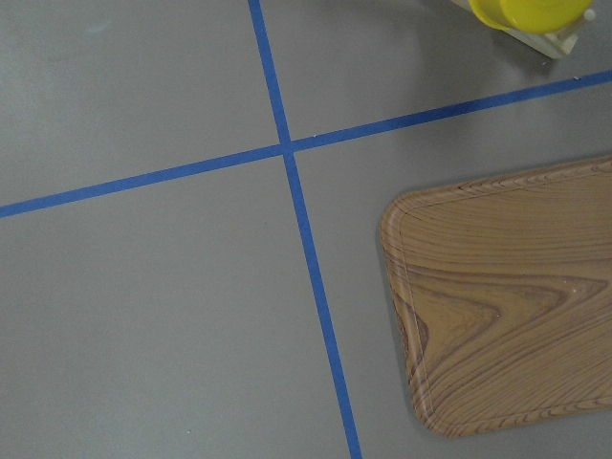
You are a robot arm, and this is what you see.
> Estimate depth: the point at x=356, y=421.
39.7 cm
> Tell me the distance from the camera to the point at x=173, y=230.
39.7 cm
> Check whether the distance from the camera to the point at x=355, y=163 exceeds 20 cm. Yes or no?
yes
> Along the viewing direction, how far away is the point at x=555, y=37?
37.0 cm
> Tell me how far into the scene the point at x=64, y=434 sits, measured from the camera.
40.0 cm
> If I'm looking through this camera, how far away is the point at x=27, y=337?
40.0 cm
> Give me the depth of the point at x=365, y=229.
39.5 cm
